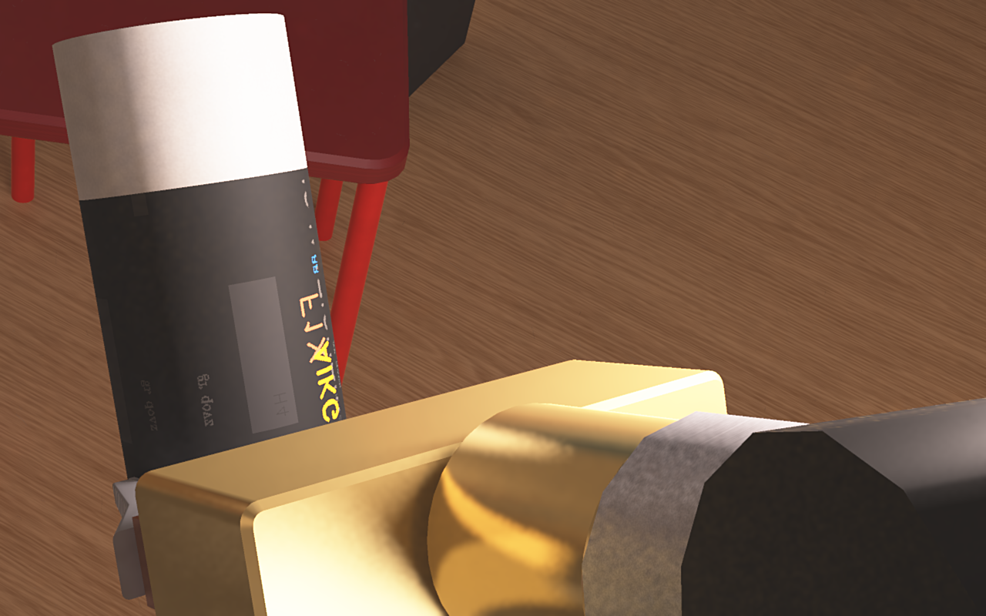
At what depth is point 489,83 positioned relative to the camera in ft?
7.654

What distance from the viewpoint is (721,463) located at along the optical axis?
0.240 m

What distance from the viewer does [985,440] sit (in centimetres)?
18.9

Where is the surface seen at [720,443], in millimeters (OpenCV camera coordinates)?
(36, 22, 245)

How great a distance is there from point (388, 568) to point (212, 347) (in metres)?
0.111

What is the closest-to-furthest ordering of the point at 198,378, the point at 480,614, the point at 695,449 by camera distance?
the point at 695,449
the point at 480,614
the point at 198,378

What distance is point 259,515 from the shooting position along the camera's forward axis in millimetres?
276

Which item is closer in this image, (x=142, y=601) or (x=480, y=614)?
(x=480, y=614)

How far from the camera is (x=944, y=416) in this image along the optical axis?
19.5 cm

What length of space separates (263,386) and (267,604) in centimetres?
11.6

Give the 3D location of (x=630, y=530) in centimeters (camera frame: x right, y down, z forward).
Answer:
(2.2, 3.5, 24.4)

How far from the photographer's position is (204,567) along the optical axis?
29.3 centimetres

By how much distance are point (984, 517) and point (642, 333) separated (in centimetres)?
185.0

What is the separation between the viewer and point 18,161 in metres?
1.889

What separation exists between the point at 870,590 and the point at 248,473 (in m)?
0.151

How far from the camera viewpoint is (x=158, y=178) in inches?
14.86

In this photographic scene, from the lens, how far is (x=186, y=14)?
151.9 cm

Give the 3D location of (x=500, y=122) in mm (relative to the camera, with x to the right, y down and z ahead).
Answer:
(11, -275, 2272)

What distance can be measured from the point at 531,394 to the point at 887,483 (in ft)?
0.555

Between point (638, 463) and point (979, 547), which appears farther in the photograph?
point (638, 463)

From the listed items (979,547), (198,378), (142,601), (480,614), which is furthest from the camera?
(142,601)

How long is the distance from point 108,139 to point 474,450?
0.472 feet
